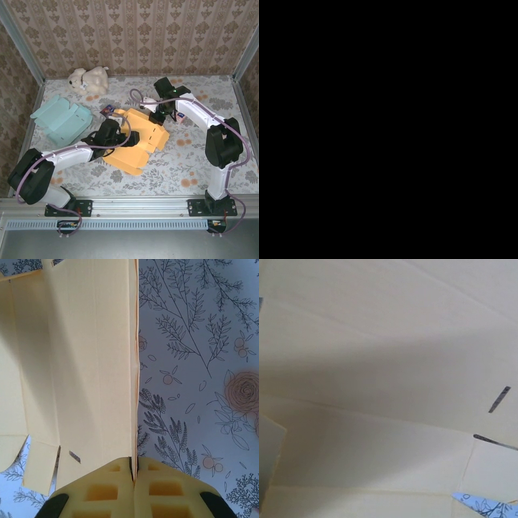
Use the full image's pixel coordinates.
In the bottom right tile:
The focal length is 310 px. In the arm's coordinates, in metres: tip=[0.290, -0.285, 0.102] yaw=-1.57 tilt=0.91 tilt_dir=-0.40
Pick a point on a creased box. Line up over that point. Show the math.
Creased box: pixel (396, 334)
Going straight down, the gripper lands at: (332, 481)
Error right in the picture ~ 0.013 m
Error up in the picture ~ 0.063 m
Picture right, in the arm's axes = (cos(yaw), sin(yaw)) = (cos(-1.57), sin(-1.57)) = (0.001, -1.000)
Picture up, in the arm's axes = (-sin(yaw), cos(yaw)) = (1.000, 0.001)
Move = error right * picture right + error up * picture up = 0.013 * (0.001, -1.000) + 0.063 * (1.000, 0.001) = (0.063, -0.013) m
New position = tip + move = (0.290, -0.285) + (0.063, -0.013) = (0.353, -0.298) m
Length of the move = sqrt(0.063**2 + (-0.013)**2) = 0.064 m
Lined up before the move (within 0.02 m)? 0.064 >= 0.02, so no
